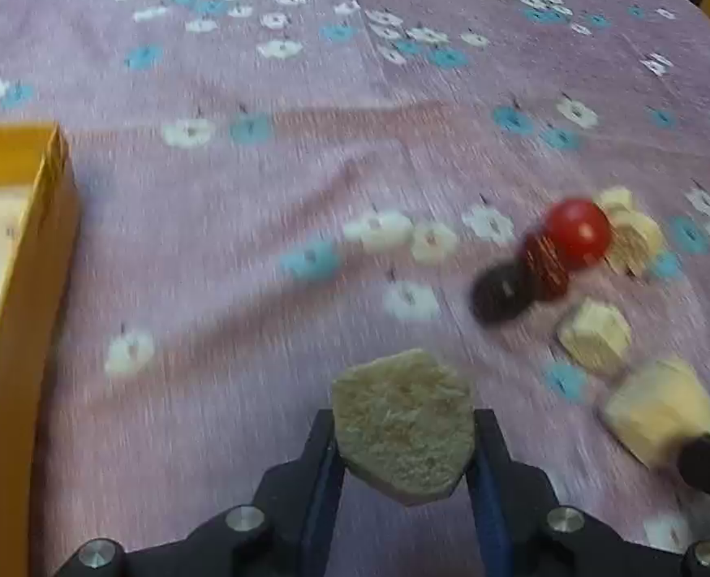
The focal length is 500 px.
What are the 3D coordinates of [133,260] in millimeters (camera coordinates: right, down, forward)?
(-87, -11, 182)

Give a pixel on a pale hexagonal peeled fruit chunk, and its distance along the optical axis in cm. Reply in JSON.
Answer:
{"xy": [404, 436], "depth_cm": 9.7}

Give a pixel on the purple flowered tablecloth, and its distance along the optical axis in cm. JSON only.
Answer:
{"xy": [264, 191], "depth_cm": 20.6}

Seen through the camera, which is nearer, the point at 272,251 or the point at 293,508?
the point at 293,508

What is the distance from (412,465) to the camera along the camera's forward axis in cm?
9.5

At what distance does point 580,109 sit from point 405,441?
26.1 cm

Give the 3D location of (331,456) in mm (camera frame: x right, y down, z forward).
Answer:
(-5, 34, 97)

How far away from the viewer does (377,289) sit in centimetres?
18.4

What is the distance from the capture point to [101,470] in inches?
5.42

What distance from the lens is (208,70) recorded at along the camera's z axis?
0.831ft

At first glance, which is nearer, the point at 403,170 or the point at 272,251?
the point at 272,251

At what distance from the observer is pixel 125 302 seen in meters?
0.172

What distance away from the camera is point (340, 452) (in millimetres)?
97

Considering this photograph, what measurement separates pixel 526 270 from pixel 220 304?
0.111 meters

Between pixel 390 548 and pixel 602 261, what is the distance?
0.153 meters

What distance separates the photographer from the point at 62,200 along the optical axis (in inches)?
6.53

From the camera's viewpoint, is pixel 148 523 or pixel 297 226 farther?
pixel 297 226

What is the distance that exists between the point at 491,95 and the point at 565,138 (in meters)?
0.049

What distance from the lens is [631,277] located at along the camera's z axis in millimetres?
202
